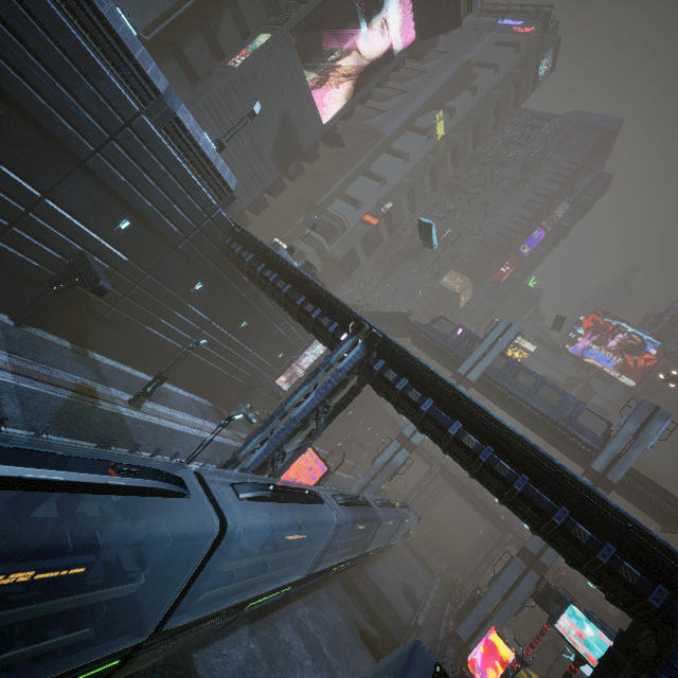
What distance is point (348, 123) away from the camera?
67.6 meters

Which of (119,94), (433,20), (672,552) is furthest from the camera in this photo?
(433,20)

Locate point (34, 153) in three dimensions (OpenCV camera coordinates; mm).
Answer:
(-13245, -8085, 14742)

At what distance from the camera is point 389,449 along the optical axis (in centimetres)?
3584

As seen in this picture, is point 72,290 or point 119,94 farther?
point 72,290

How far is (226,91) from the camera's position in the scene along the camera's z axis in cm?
2773

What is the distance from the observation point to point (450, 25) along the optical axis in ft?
117

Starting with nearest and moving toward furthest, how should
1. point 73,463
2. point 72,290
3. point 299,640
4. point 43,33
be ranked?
point 73,463 < point 43,33 < point 299,640 < point 72,290

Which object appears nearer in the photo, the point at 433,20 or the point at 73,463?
the point at 73,463

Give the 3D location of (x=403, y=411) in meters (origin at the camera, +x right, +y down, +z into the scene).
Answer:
(2.75, 3.11, 14.54)

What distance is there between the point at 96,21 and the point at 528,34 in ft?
253

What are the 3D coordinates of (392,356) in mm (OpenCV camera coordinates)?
(2317, 757, 14680)

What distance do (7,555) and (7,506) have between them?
0.78m

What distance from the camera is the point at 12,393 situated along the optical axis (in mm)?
13305

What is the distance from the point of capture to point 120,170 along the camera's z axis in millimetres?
16891

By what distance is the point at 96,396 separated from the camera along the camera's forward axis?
691 inches

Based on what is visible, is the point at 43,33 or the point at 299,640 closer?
the point at 43,33

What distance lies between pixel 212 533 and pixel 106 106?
60.2 ft

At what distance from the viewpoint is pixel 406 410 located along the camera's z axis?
1440cm

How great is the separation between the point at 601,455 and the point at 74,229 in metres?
41.6

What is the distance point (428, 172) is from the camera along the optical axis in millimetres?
60062

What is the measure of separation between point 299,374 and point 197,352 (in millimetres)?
12712

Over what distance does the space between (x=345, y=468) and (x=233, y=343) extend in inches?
1261
